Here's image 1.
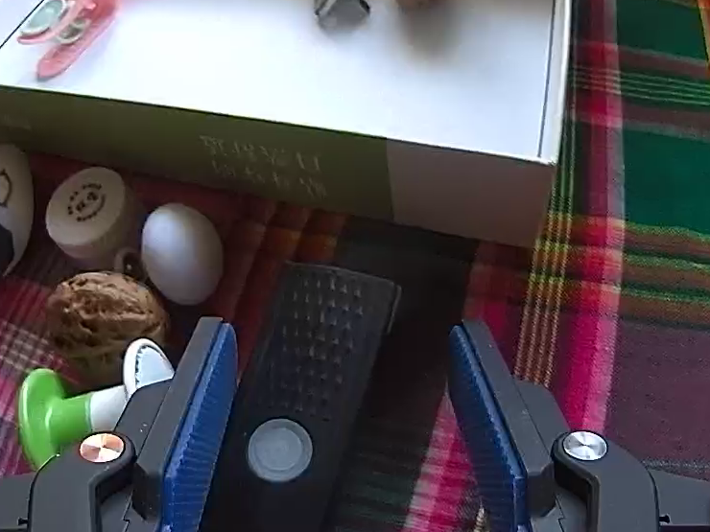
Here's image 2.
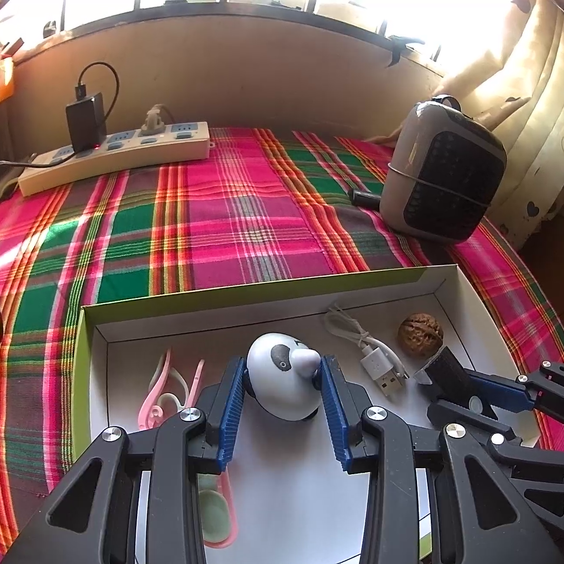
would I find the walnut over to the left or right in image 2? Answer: Right
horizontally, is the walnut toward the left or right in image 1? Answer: Left
